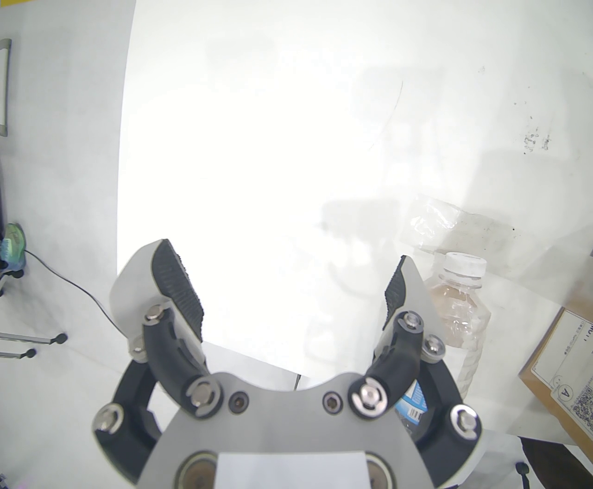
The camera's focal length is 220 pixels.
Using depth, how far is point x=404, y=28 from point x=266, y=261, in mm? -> Approx. 247 mm.
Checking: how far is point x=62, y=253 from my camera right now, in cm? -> Approx. 112 cm.
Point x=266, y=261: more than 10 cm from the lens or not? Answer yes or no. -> Yes.
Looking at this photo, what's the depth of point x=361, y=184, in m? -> Approx. 0.21 m.
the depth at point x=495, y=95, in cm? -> Approx. 17 cm.
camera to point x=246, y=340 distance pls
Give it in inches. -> Approx. 11 in.
